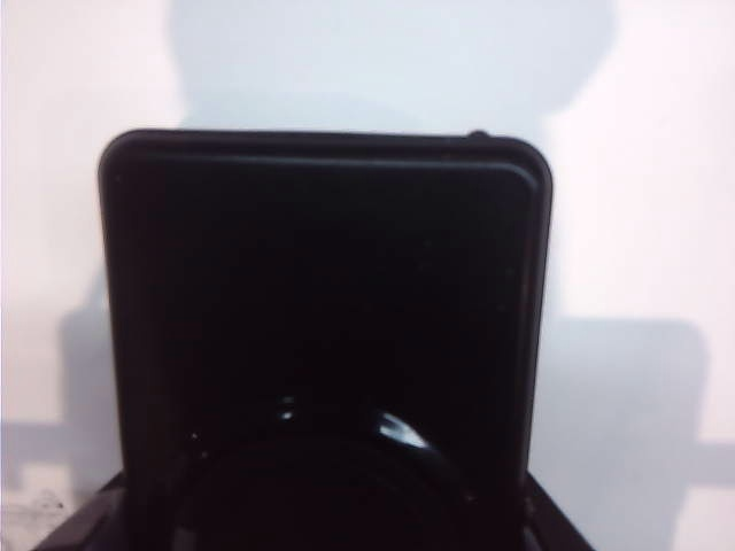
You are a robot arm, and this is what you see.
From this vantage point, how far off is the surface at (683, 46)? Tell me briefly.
It's roughly 3.8 in from the lens.
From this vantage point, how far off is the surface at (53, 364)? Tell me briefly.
It's roughly 4.7 in from the lens.
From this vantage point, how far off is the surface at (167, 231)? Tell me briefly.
It's roughly 3.2 in from the lens.
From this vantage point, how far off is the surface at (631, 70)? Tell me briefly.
It's roughly 3.9 in from the lens.
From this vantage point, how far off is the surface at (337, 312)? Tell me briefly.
It's roughly 3.2 in from the lens.
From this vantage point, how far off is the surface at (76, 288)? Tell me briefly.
It's roughly 4.5 in from the lens.
